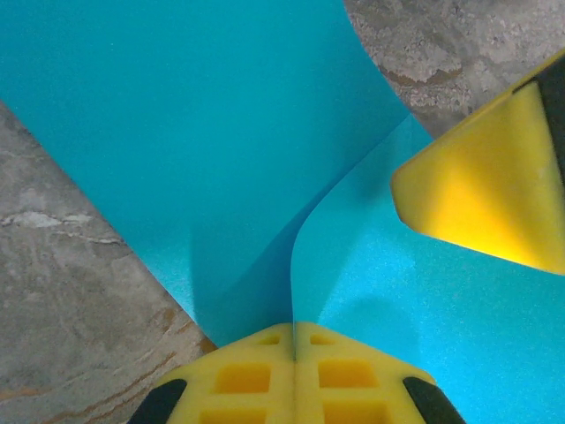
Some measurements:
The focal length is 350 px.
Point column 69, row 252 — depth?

7.9 cm.

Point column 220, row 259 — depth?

9.1 cm.

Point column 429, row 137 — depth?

12.1 cm.

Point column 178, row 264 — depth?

8.7 cm.

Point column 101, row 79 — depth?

8.6 cm.

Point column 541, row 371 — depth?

12.5 cm.

